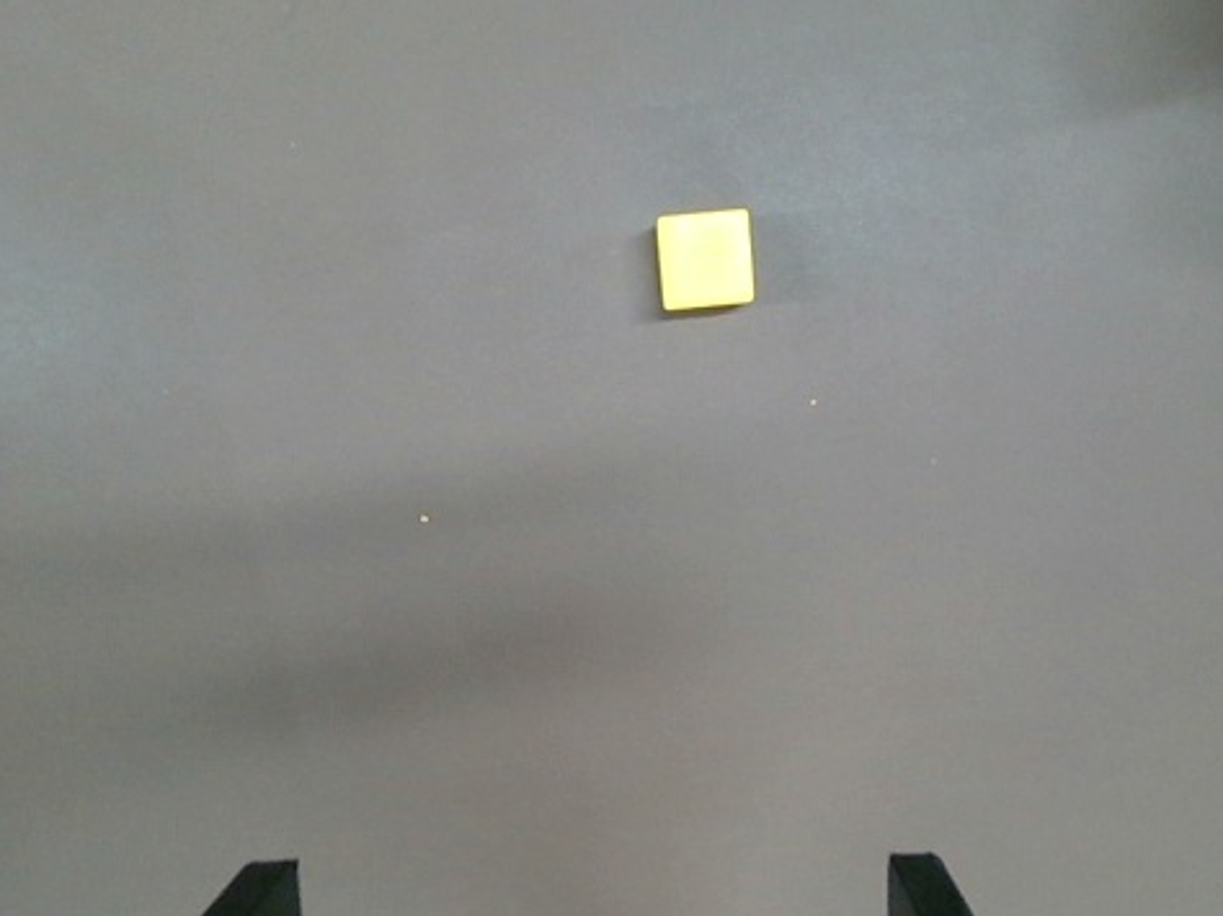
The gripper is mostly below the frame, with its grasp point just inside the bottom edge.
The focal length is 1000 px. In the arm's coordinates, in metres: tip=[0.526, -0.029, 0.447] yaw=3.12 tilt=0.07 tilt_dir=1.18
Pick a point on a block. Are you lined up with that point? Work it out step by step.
Block: pixel (705, 259)
Spot straight below the gripper: (654, 476)
Offset right in the picture ≈ 0.030 m
Offset up in the picture ≈ 0.125 m
Picture right, in the arm's axes = (cos(yaw), sin(yaw)) = (cos(3.12), sin(3.12)) = (-1.000, 0.022)
Picture up, in the arm's axes = (-sin(yaw), cos(yaw)) = (-0.022, -1.000)
Move = offset right × picture right + offset up × picture up = 0.030 × (-1.000, 0.022) + 0.125 × (-0.022, -1.000) = (-0.033, -0.124) m
Target = tip + move = (0.526, -0.029) + (-0.033, -0.124) = (0.493, -0.153) m
Length of the move = √((-0.033)² + (-0.124)²) = 0.128 m
Lined up (within 0.02 m)? 0.128 ≥ 0.02, so no
